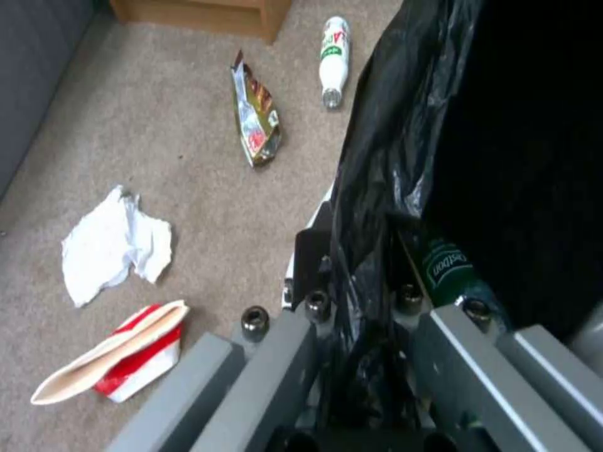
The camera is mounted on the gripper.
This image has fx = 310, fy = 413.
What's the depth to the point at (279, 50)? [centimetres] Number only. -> 60.7
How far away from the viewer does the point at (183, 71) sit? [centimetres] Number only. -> 61.2
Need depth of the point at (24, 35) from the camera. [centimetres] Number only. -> 55.5
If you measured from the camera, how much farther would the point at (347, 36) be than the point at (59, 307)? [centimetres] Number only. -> 11.0
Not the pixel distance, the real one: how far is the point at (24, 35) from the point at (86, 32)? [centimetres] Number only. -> 16.1
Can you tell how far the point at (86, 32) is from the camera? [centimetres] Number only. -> 69.8
